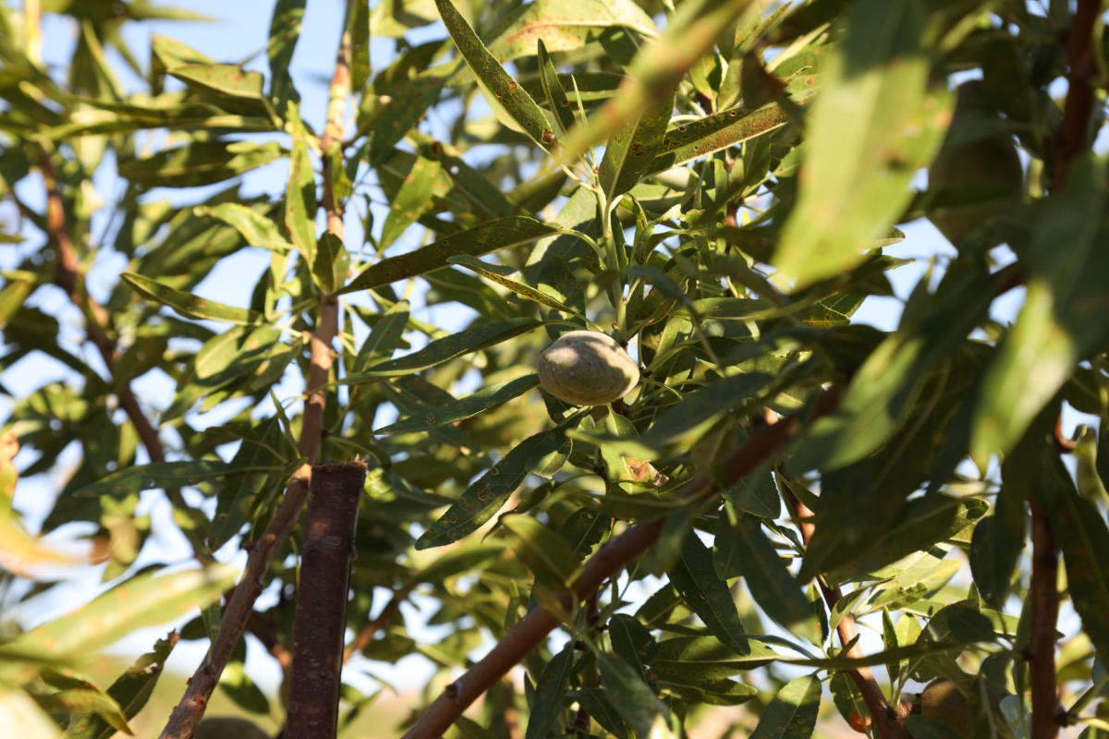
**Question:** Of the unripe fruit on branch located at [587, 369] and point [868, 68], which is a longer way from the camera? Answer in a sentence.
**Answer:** Between the unripe fruit on branch located at [587, 369] and point [868, 68], the one lying at greater depth is the unripe fruit on branch located at [587, 369].

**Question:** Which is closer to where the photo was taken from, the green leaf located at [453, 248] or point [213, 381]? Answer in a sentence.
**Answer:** Looking at the green leaf located at [453, 248] and point [213, 381], the camera sits closer to the green leaf located at [453, 248].

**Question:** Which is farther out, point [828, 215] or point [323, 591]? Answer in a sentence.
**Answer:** In this photo, of point [828, 215] and point [323, 591], the more distant one is point [323, 591].

